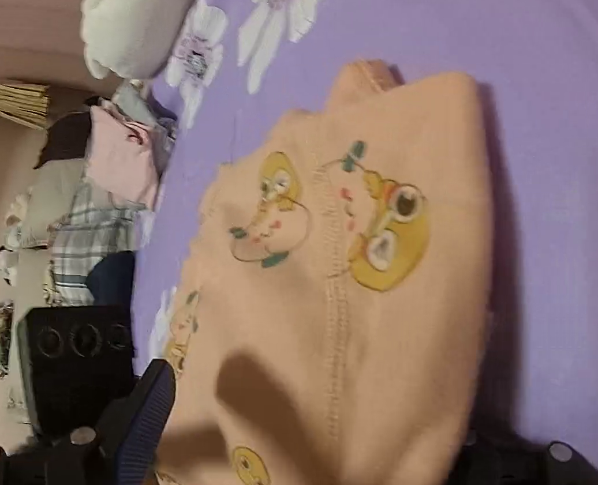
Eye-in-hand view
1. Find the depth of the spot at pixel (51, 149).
1.344 m
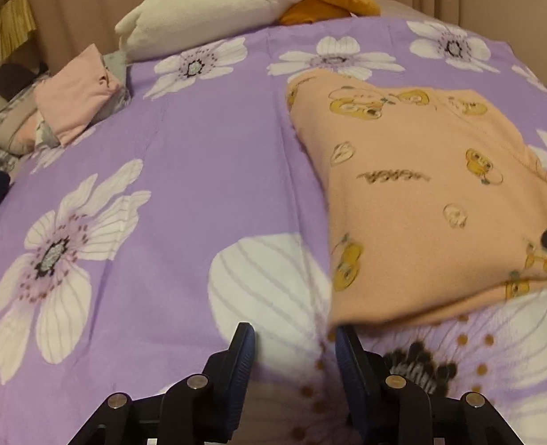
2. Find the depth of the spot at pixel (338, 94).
0.175 m
